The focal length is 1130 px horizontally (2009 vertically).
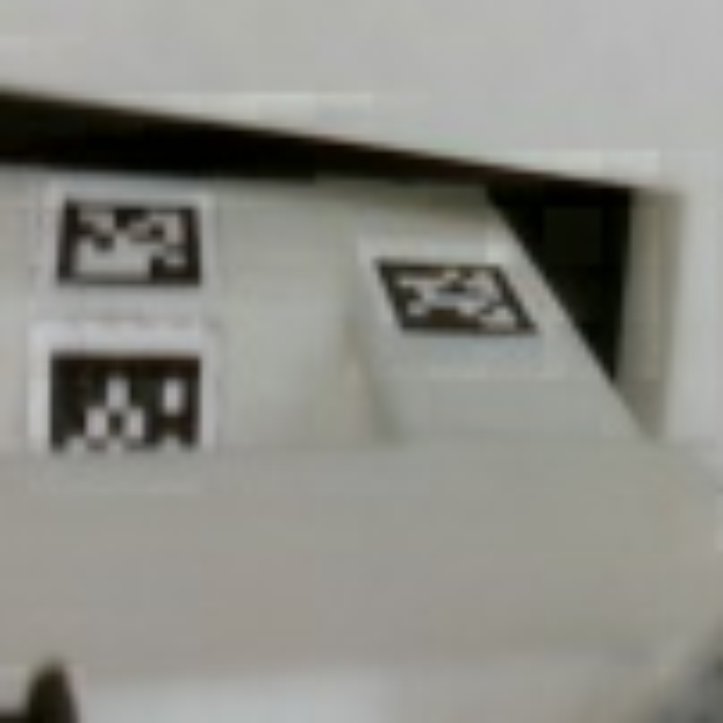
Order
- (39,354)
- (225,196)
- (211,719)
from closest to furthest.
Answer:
(211,719), (39,354), (225,196)

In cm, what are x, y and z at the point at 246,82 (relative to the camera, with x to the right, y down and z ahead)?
(-1.6, -2.2, 15.8)

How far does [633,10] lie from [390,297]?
0.042m

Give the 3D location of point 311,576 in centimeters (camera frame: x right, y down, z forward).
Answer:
(-0.5, 1.1, 10.6)

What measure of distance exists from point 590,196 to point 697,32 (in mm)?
36

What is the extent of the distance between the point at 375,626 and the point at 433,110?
0.067 metres

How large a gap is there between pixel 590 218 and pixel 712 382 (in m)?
0.032

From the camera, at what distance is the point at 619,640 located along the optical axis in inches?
3.91

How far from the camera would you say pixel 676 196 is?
164mm

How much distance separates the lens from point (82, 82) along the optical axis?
0.159 meters

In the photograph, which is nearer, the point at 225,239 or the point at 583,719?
the point at 583,719

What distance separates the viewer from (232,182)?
18.2cm

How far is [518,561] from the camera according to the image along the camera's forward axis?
0.352ft

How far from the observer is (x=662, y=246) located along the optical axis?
16.9 centimetres

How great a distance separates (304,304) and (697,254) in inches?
2.30

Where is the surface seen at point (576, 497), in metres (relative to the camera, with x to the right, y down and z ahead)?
(0.022, 0.008, 0.115)

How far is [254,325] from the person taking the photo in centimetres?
15.0

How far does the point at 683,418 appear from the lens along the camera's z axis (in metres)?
0.168

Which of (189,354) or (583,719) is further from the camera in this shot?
(189,354)

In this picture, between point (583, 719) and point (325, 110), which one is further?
point (325, 110)

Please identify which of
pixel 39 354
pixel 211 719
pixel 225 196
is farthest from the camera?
pixel 225 196

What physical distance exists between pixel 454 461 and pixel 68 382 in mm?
55

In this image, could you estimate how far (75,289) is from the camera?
152 millimetres
